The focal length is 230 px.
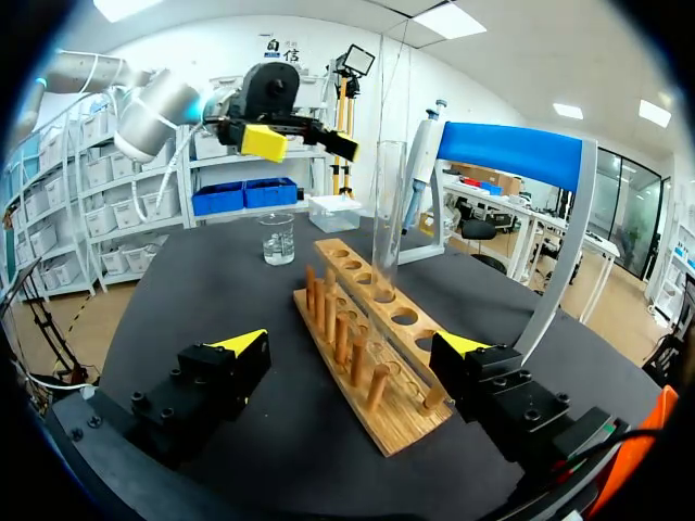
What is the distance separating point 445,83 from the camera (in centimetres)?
250.4

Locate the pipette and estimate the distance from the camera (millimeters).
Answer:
(418, 163), 315 millimeters

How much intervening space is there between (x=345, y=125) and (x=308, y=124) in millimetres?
2207

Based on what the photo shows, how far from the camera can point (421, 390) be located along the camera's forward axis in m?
0.176

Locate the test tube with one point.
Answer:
(388, 217)

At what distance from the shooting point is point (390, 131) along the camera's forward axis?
8.186 feet

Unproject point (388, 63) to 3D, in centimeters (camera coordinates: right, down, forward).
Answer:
(44.1, -233.6, 206.6)

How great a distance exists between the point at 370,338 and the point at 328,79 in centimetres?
199.3

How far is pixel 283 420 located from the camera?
154mm

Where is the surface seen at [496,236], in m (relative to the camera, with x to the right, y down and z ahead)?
(2.269, -0.276, 3.078)

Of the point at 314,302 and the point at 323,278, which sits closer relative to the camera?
the point at 314,302

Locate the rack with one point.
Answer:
[364,359]

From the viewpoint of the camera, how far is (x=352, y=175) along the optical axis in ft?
8.252

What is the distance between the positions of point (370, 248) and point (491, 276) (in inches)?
10.34

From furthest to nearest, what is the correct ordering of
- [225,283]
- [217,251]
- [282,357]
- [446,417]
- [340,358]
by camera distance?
1. [217,251]
2. [225,283]
3. [282,357]
4. [340,358]
5. [446,417]

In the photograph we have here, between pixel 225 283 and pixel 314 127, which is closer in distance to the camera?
pixel 314 127

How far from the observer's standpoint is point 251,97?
0.648 ft

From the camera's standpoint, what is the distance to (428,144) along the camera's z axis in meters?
0.303

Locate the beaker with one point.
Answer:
(279, 238)

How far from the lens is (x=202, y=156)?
1300 millimetres

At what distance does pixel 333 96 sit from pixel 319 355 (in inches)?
77.42
